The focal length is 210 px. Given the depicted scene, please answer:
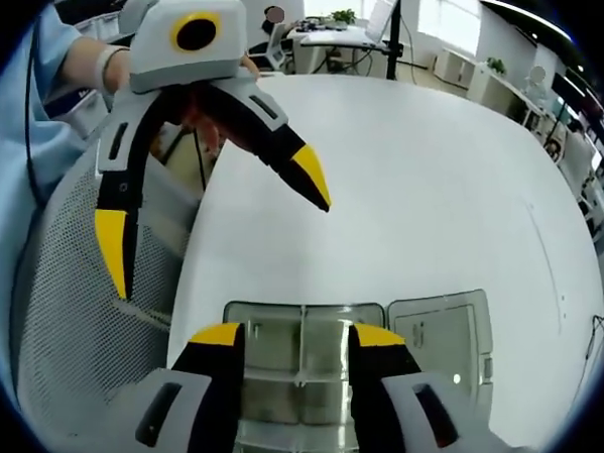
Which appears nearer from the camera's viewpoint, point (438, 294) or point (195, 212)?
point (438, 294)

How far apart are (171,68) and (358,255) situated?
221mm

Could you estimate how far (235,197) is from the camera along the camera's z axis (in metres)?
0.26

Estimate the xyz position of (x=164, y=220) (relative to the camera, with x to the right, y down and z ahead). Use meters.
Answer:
(-0.159, -0.008, 0.212)

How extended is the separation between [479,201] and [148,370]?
19.25 inches

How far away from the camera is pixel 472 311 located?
0.14 m

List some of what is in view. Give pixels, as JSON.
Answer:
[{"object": "box", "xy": [275, 428]}]

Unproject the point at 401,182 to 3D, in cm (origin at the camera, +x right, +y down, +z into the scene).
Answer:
(13.3, -6.0, 25.9)

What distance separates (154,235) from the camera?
199 millimetres

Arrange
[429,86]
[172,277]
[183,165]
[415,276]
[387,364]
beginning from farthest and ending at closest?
[429,86]
[183,165]
[172,277]
[415,276]
[387,364]

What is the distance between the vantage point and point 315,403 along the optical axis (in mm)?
132

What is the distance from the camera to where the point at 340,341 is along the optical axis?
0.16 metres

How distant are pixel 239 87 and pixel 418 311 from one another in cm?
21.8

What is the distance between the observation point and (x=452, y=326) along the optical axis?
13.6 centimetres

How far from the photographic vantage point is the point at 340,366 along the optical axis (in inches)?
5.89

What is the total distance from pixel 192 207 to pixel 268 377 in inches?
8.50

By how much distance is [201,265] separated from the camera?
208 millimetres

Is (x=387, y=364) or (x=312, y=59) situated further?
(x=312, y=59)
